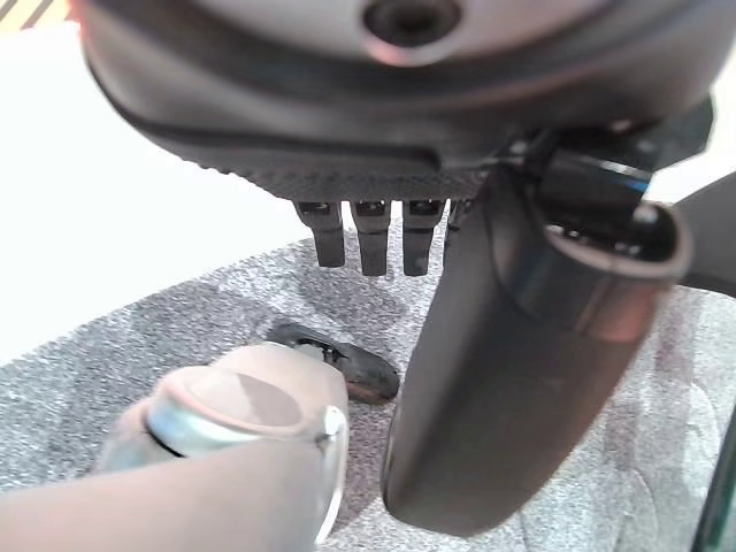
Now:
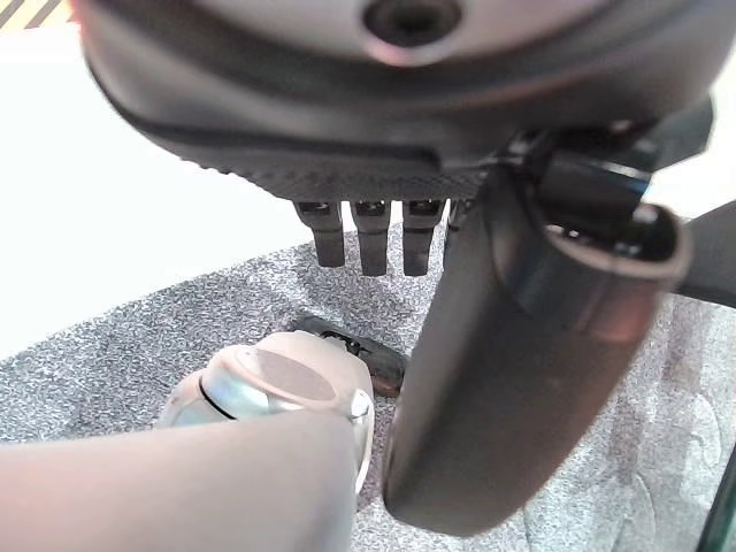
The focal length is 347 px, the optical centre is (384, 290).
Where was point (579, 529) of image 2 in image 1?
[578, 530]
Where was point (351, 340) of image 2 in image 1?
[329, 347]
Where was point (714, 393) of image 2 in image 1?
[709, 382]
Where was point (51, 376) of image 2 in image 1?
[17, 400]
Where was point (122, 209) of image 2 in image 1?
[84, 223]
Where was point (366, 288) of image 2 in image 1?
[343, 291]
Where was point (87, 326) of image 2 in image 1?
[52, 346]
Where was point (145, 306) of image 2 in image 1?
[111, 322]
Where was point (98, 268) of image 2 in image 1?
[61, 285]
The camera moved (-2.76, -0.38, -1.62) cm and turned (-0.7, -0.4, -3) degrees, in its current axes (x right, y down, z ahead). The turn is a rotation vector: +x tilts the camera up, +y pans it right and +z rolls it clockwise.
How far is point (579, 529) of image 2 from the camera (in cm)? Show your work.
Match in image 1: (578, 530)
Lens distortion: small
Corrected for the turn = (578, 530) rotated by (0.7, 0.4, 3) degrees = (567, 534)
Disparity in x = 567 - 579 = -12 px
Pixels from centre = 567 - 384 = 183 px
Depth = (focal length * move right - pixels from centre * move ahead) / disparity = (347 * (-2.76) - 183 * (-1.62)) / (-12) = (-957.72 - (-296.46)) / (-12) = -661.26 / (-12) = 55.1 cm
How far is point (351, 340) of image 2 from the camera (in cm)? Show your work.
Match in image 1: (329, 347)
Lens distortion: small
Corrected for the turn = (329, 347) rotated by (0.7, 0.4, 3) degrees = (329, 340)
Disparity in x = 329 - 351 = -22 px
Pixels from centre = 329 - 384 = -55 px
Depth = (focal length * move right - pixels from centre * move ahead) / disparity = (347 * (-2.76) - (-55) * (-1.62)) / (-22) = (-957.72 - 89.1) / (-22) = -1046.82 / (-22) = 47.6 cm
